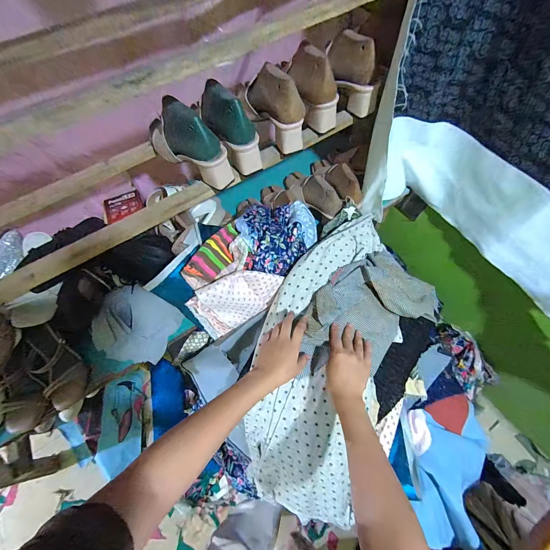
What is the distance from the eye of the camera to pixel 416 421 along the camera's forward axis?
0.535 meters

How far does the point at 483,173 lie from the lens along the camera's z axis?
24.83 inches

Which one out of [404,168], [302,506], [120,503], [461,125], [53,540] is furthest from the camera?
[404,168]

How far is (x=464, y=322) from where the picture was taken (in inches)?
38.06

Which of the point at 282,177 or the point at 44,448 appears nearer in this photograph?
the point at 282,177

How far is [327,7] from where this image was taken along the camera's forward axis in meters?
0.380

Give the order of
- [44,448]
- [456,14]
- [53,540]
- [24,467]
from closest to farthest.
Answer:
[53,540]
[456,14]
[24,467]
[44,448]

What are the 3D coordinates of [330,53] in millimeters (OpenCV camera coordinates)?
(117, -469, 546)

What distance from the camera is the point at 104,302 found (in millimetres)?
610

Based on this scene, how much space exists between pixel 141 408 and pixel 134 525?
3.306 feet

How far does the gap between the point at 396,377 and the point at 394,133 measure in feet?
2.165

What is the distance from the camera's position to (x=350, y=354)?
1.508 ft

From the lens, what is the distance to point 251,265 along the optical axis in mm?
580

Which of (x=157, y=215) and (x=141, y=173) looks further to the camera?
(x=141, y=173)

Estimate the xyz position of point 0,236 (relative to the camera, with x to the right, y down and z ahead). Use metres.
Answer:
(-0.626, -0.088, 0.589)

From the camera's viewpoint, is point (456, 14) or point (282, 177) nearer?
point (456, 14)

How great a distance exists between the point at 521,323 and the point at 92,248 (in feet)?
4.673

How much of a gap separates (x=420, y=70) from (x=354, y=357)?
0.592m

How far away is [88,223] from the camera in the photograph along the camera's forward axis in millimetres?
683

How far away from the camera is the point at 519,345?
1032mm

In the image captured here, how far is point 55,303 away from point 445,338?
1.251 meters

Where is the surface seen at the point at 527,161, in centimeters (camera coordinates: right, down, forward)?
(52.6, -23.6, 53.8)

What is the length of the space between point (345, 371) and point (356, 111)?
1.746 feet
